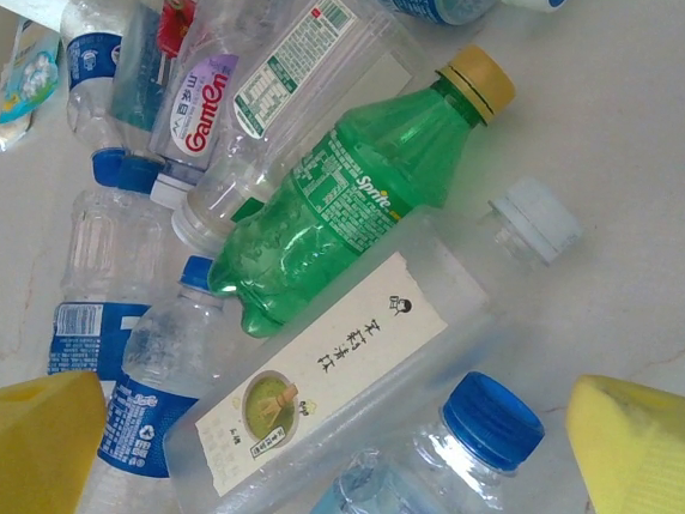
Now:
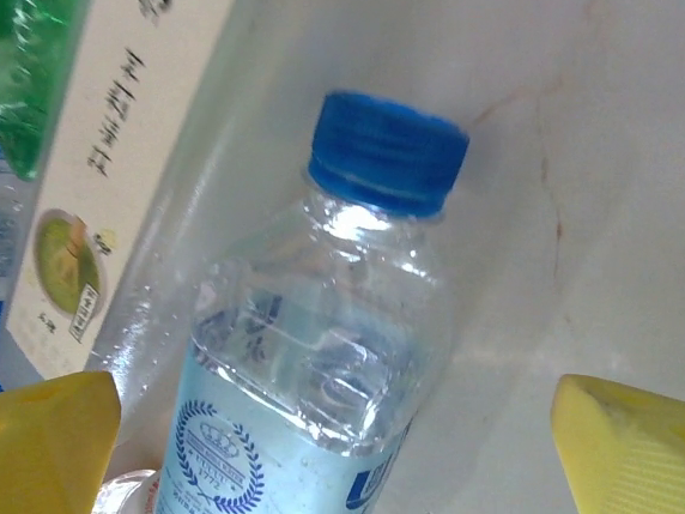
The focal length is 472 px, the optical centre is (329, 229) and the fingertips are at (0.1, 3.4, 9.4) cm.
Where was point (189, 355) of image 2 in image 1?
[332, 498]
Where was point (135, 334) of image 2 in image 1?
[295, 469]
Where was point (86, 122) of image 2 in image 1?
[327, 339]
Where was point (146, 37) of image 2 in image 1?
[387, 319]
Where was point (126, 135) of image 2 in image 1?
[350, 359]
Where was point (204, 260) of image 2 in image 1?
[356, 440]
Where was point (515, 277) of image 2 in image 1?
out of view
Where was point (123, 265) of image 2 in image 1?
[314, 426]
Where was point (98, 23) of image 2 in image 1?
[361, 297]
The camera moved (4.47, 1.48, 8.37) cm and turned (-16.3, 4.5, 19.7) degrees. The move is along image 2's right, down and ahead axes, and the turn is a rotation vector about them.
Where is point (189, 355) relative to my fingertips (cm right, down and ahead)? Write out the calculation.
Match in image 1: (332, 498)
Lens distortion: small
Corrected for the turn = (332, 498) rotated by (16.3, -4.5, -19.7) degrees = (356, 334)
Shift in x = 356 - 189 = 167 px
Pixels from centre = 356 - 329 = 27 px
Depth = (focal length * move right - pixels from centre * move ahead) / shift = (472 * 4.47 - 27 * 8.37) / 167 = (2109.84 - 225.99) / 167 = 1883.85 / 167 = 11.3 cm
Right of the camera = (x - centre x) * depth / focal length = (189 - 329) * 11.3 / 472 = -3.4 cm
Down from the camera = (y - centre y) * depth / focal length = (355 - 229) * 11.3 / 472 = 3.0 cm
From the fingertips = (right, down, depth) - fingertips = (-3.4, 3.0, 11.3) - (0.1, 3.4, 9.4) = (-3.5, -0.4, 1.9) cm
If I closed now, would that point be between the fingertips? no
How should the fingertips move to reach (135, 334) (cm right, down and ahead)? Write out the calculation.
Match in image 1: (295, 469)
Lens distortion: small
Corrected for the turn = (295, 469) rotated by (16.3, -4.5, -19.7) degrees = (317, 324)
Shift in x = 317 - 135 = 182 px
Pixels from centre = 317 - 329 = -12 px
Depth = (focal length * move right - pixels from centre * move ahead) / shift = (472 * 4.47 - (-12) * 8.37) / 182 = (2109.84 - (-100.44)) / 182 = 2210.28 / 182 = 12.1 cm
Right of the camera = (x - centre x) * depth / focal length = (135 - 329) * 12.1 / 472 = -5.0 cm
Down from the camera = (y - centre y) * depth / focal length = (334 - 229) * 12.1 / 472 = 2.7 cm
From the fingertips = (right, down, depth) - fingertips = (-5.0, 2.7, 12.1) - (0.1, 3.4, 9.4) = (-5.1, -0.7, 2.7) cm
If I closed now, would that point be between the fingertips? no
